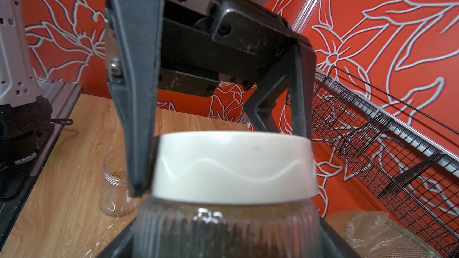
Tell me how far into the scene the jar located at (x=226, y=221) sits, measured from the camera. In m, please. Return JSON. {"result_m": 0.056}
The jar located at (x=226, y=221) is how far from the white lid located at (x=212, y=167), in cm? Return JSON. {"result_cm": 1.6}
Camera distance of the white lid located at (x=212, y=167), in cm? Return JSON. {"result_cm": 6.1}
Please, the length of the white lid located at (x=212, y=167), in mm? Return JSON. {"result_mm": 66}
